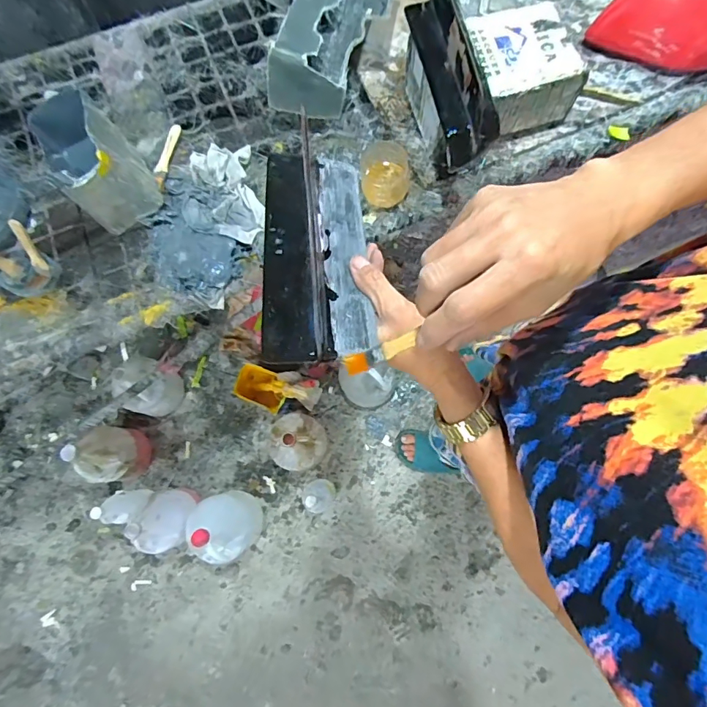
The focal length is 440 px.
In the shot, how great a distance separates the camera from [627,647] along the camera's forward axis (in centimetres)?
19.6

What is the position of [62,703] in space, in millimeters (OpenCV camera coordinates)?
(-796, 958, 1214)

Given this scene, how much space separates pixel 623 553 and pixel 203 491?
132.4 centimetres

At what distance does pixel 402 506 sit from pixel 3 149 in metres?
1.217

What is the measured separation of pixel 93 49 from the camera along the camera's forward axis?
84.9cm

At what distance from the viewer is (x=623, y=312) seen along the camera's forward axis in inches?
12.16

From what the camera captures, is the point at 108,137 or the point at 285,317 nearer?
the point at 285,317

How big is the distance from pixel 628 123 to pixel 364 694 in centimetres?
141.6

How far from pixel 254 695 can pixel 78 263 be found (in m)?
1.164

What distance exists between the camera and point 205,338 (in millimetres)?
831

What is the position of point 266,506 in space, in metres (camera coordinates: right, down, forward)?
(-0.264, 0.460, 1.337)

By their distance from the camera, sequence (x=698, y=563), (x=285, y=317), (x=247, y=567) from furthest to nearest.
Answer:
1. (x=247, y=567)
2. (x=285, y=317)
3. (x=698, y=563)

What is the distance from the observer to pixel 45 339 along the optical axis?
0.711 metres

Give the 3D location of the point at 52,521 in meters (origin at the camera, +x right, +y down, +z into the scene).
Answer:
(-0.909, 0.507, 1.339)

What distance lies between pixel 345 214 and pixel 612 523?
0.320m

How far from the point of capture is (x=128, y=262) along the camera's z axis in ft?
2.438

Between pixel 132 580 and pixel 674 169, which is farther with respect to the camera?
pixel 132 580

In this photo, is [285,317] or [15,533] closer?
[285,317]

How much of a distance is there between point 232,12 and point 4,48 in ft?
2.871

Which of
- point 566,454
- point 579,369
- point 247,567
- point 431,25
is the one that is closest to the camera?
point 566,454

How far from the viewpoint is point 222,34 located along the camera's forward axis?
0.861 m

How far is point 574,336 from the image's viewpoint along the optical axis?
0.335 meters

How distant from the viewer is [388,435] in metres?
1.366
